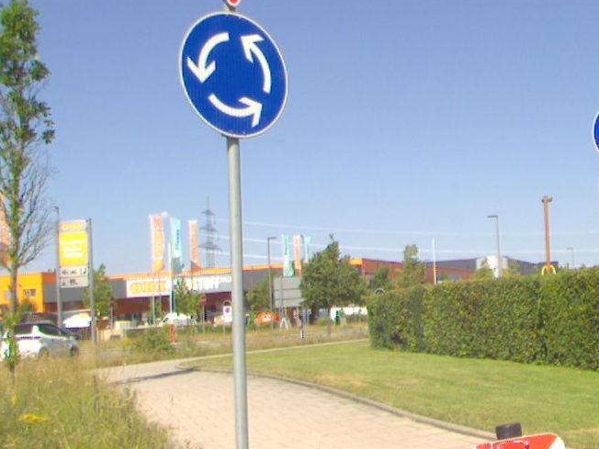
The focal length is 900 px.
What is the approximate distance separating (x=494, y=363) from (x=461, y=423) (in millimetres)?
8013

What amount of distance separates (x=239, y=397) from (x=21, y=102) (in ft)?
18.3

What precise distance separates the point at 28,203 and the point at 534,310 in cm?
875

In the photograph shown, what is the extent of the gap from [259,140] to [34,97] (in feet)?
35.9

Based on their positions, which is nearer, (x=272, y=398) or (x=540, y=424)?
(x=540, y=424)

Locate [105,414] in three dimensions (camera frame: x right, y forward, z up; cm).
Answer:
(-186, 882, -177)

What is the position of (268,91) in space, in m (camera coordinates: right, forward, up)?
(-0.14, 4.57, 0.63)

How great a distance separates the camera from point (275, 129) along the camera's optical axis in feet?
15.3

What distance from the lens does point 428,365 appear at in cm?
1680

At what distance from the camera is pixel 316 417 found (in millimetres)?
10498

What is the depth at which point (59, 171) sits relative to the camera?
15.2 m

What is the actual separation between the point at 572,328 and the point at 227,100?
11.4 m

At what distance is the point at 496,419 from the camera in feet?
29.9

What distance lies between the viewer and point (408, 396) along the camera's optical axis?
11.4 metres

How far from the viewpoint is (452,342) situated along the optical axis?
19.3m

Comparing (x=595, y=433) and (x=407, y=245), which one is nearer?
(x=595, y=433)

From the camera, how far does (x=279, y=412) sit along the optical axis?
36.7 feet

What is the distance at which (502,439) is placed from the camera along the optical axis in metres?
7.96

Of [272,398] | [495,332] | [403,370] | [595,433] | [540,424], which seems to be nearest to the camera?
[595,433]

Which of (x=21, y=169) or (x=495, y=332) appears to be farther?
(x=495, y=332)

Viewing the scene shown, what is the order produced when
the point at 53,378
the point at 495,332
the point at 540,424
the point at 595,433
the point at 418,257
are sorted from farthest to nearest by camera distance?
the point at 418,257 > the point at 495,332 > the point at 53,378 > the point at 540,424 > the point at 595,433

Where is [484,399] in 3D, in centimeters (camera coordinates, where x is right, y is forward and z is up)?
(231, 1093, -209)

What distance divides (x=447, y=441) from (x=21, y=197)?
9.01m
